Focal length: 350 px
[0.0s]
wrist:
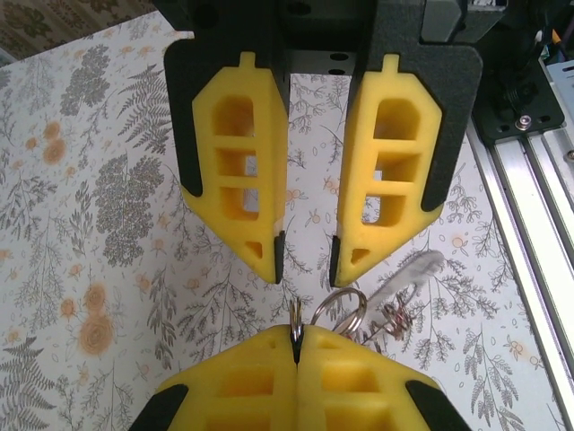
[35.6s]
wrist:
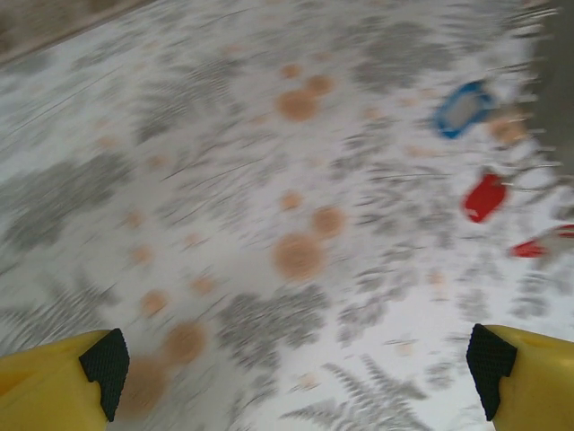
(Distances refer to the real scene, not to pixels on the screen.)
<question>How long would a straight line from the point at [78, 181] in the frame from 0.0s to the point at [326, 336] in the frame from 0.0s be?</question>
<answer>Somewhere around 19.5 in.</answer>
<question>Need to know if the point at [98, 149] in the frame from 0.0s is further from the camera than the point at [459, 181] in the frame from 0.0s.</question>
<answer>Yes.</answer>
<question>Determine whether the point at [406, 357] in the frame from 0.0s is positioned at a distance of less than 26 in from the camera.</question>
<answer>Yes.</answer>
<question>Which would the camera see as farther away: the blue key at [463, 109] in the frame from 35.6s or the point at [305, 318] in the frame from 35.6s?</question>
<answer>Farther: the blue key at [463, 109] in the frame from 35.6s</answer>
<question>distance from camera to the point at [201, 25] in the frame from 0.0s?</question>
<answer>Depth: 3.3 in.</answer>
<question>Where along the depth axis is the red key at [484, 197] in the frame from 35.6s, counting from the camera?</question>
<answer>The camera is 12.6 in from the red key at [484, 197] in the frame from 35.6s.</answer>
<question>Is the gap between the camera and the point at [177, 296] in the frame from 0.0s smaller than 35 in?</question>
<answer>Yes.</answer>
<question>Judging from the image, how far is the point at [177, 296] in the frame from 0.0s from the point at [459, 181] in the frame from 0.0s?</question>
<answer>Close to 12.4 in.</answer>
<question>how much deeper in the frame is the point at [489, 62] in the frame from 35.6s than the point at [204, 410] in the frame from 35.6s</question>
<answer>Depth difference is 7.5 in.</answer>
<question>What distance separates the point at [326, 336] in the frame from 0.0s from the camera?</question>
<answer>It's about 3.3 in away.</answer>
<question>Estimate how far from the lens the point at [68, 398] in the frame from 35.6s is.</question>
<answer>Somewhere near 2.8 in.</answer>
